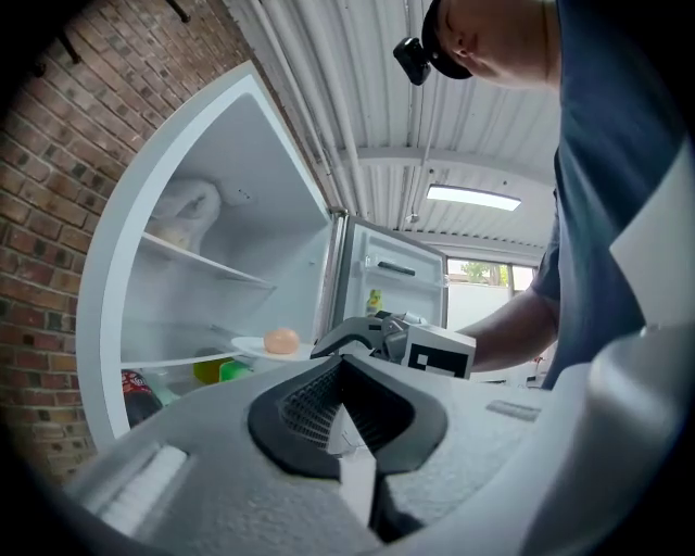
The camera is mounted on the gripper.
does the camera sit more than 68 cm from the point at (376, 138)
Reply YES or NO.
YES
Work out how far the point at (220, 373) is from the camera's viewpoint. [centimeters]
36.3 cm.
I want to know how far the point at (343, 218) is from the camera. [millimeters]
It's roughly 531 mm from the lens.
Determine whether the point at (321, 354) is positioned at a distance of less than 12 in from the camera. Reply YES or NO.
YES
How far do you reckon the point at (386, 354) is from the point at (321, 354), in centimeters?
Straight line: 8.4 cm.
